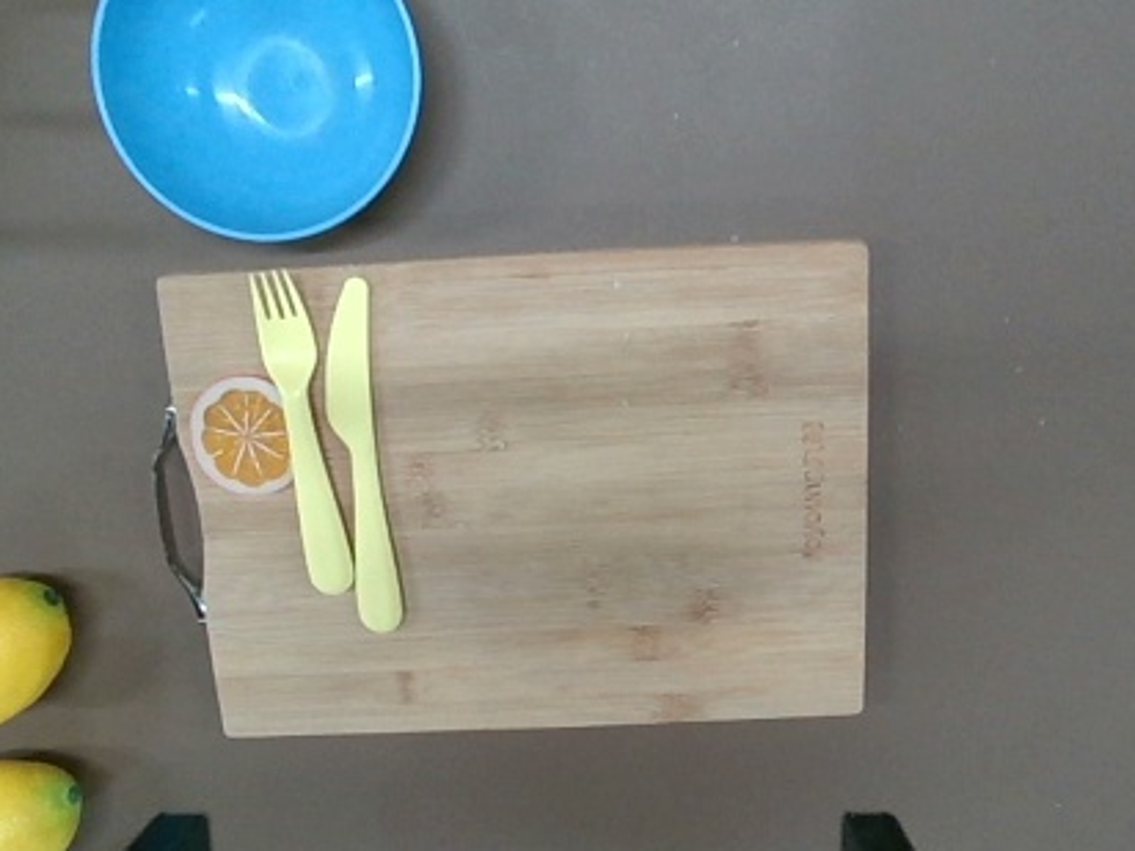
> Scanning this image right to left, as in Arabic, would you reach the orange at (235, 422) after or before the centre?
after
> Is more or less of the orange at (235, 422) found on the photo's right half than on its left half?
less
